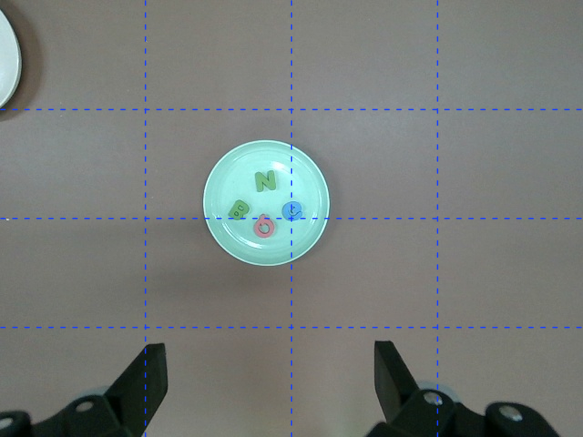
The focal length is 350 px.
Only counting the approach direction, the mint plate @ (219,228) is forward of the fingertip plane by 16.0 inches.
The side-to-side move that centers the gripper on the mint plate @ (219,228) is 4.1 inches left.
